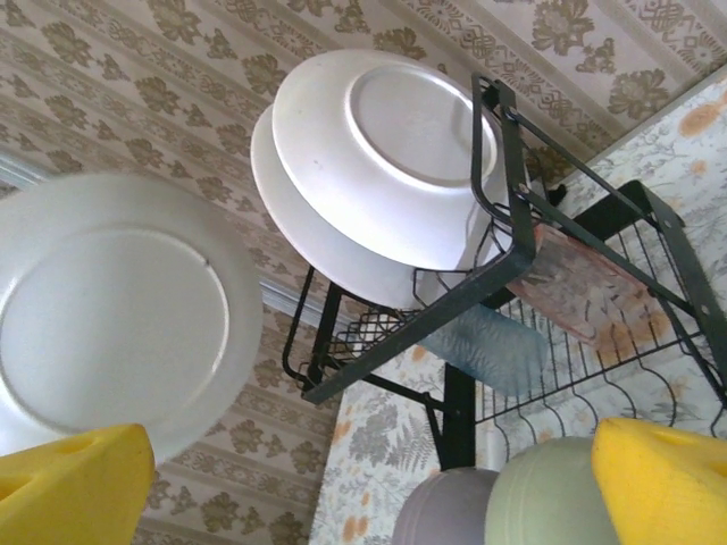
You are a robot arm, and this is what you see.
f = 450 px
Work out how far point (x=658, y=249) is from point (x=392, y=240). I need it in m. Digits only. 0.337
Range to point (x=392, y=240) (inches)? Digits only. 10.4
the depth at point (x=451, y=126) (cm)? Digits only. 31.4
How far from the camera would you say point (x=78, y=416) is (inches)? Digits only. 8.8
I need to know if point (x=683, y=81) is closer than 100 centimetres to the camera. Yes
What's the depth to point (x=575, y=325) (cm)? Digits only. 42.3
